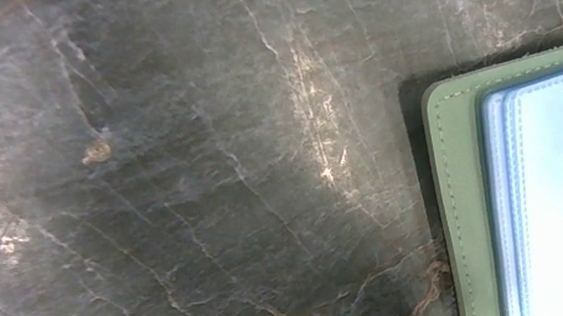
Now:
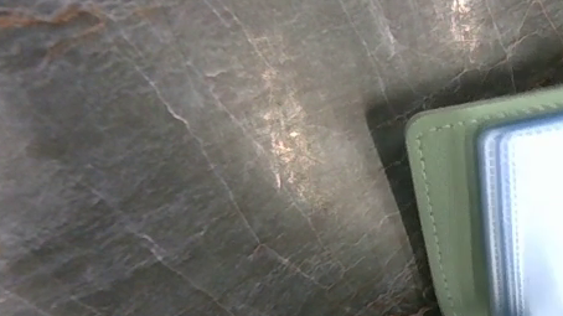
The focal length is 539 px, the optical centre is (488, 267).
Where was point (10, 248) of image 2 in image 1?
[120, 151]
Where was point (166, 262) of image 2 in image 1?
[247, 181]
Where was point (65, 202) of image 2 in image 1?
[168, 115]
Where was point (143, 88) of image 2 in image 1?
[243, 17]
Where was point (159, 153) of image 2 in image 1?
[250, 78]
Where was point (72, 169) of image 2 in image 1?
[177, 85]
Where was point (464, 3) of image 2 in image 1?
out of view
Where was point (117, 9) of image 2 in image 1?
out of view
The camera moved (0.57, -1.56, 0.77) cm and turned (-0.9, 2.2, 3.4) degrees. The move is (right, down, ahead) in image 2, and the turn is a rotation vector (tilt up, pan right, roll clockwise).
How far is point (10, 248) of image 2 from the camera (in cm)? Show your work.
In image 1: (120, 151)
Lens distortion: too large to triangulate
Depth by eye ≈ 8.7 cm
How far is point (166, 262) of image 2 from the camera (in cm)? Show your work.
In image 1: (247, 181)
Lens distortion: small
Corrected for the turn = (247, 181) rotated by (0.9, -2.2, -3.4) degrees = (216, 186)
Parallax in y = 186 - 262 = -76 px
Pixels from centre = 186 - 267 = -81 px
Depth = (focal length * move down - pixels from centre * move ahead) / parallax = (539 * (-1.56) - (-81) * 0.77) / (-76) = (-840.84 - (-62.37)) / (-76) = -778.47 / (-76) = 10.2 cm
